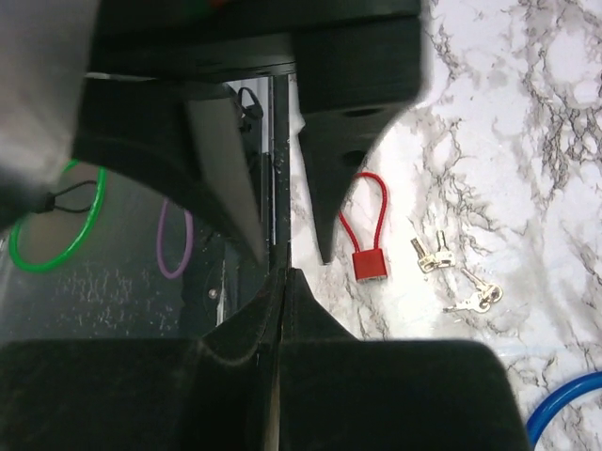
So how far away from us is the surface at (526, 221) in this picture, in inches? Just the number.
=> 14.7
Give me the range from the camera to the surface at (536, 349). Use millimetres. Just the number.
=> 329
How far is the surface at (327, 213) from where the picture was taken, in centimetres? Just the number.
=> 13.5
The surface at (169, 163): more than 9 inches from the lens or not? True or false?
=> false
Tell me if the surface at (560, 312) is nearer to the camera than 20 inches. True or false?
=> true
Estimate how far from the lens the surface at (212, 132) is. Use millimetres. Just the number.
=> 117
